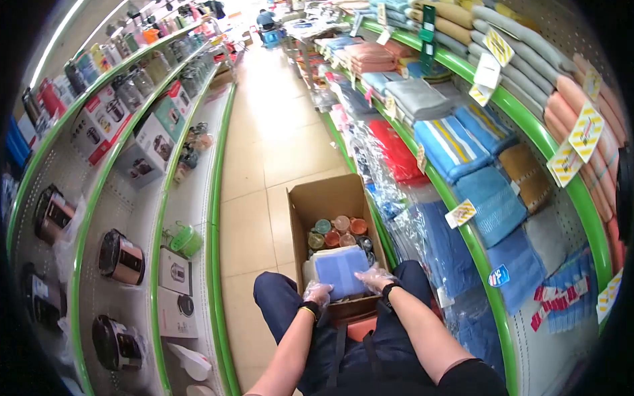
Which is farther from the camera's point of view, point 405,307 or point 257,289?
point 257,289

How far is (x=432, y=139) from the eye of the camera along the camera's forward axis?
468mm

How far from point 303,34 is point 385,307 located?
1.770m

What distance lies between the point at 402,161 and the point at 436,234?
348mm

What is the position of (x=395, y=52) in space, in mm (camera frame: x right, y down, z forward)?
(345, -643, 697)

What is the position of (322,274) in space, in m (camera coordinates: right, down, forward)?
(0.020, 0.270, 0.698)

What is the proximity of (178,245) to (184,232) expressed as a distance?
0.120 metres

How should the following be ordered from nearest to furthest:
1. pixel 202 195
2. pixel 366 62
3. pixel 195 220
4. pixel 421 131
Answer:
1. pixel 421 131
2. pixel 366 62
3. pixel 195 220
4. pixel 202 195

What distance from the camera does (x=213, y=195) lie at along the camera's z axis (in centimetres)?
142.1

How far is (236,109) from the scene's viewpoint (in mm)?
2424

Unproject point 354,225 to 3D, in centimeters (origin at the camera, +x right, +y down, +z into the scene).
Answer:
(21.0, 15.4, 113.1)

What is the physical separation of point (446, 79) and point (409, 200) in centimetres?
53.9

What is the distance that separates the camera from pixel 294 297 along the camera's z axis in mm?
562

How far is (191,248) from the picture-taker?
104.9 centimetres

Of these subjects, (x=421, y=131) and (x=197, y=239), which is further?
(x=197, y=239)

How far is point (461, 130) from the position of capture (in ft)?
1.581

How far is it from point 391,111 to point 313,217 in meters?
0.710

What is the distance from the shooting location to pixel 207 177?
147.1cm

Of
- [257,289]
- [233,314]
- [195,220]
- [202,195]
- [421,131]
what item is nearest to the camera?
[421,131]

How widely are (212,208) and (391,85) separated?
1336 mm

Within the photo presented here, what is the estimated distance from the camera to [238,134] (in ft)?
6.849

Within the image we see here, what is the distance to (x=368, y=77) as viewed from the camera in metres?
0.726

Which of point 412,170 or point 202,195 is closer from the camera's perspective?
point 412,170
